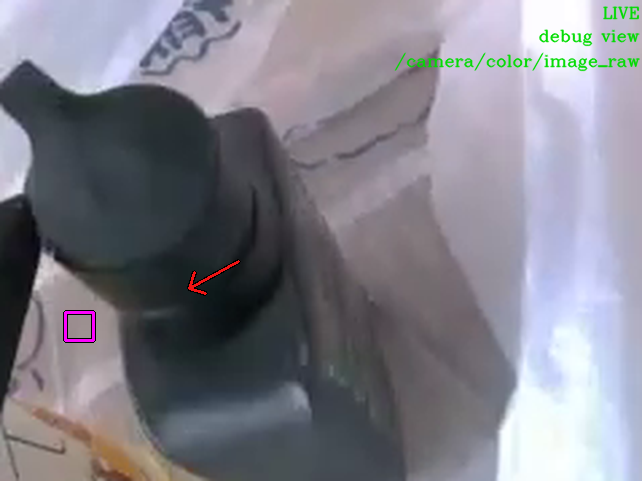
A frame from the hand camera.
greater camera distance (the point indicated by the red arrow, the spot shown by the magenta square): spot shown by the magenta square
